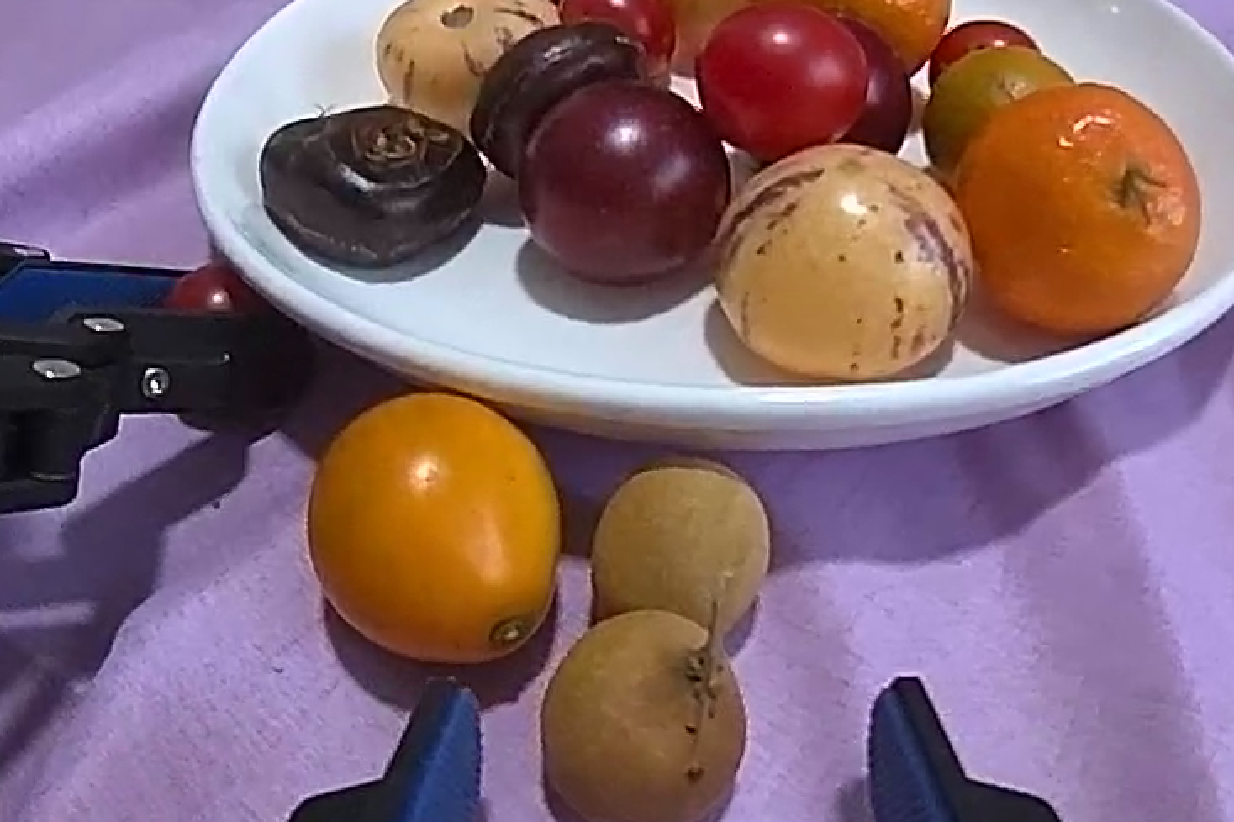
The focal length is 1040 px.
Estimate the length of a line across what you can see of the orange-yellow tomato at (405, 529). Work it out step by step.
Actual span ≈ 3.8 cm
Edges: (305, 529), (562, 529)
Span in pixels = 562 − 305 = 257 px
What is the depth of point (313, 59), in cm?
25.7
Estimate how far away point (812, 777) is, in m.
0.14
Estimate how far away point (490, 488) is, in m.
0.14
